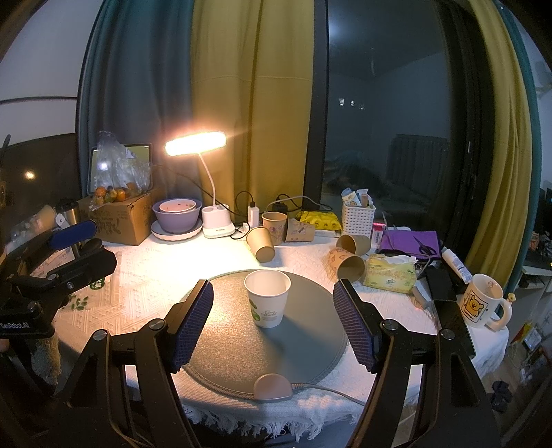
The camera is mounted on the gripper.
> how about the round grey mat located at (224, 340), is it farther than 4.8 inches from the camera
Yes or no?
Yes
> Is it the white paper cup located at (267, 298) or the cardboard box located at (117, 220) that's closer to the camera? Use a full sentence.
Weighing the white paper cup located at (267, 298) against the cardboard box located at (117, 220) for camera distance, the nearer is the white paper cup.
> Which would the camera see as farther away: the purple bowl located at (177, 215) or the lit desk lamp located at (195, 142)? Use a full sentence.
Of the pair the purple bowl located at (177, 215) and the lit desk lamp located at (195, 142), the one farther out is the purple bowl.
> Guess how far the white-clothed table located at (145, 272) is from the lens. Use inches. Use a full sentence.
Seen from the camera, the white-clothed table located at (145, 272) lies at a depth of 17.4 inches.
